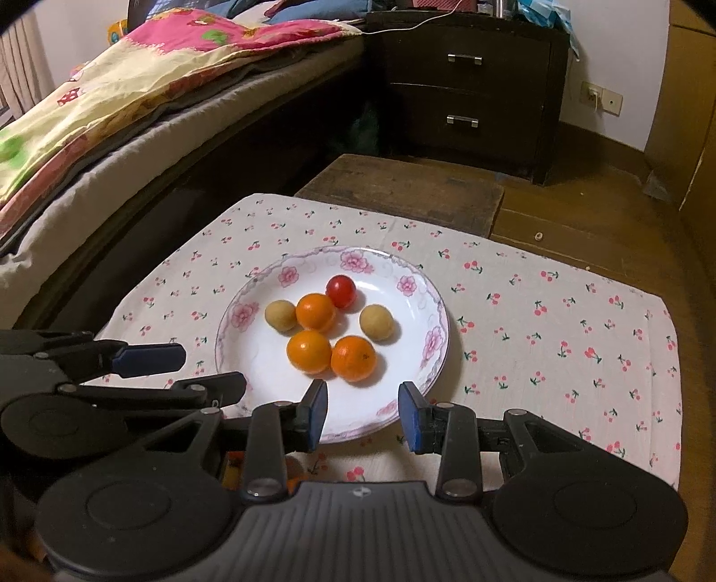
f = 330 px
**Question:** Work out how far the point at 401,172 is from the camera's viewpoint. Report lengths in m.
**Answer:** Its depth is about 0.473 m.

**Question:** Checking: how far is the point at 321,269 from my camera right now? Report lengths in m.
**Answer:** 0.313 m, roughly.

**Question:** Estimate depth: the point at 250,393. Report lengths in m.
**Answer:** 0.237 m.

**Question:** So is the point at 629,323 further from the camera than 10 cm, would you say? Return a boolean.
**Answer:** true

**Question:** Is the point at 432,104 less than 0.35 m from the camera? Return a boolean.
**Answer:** false

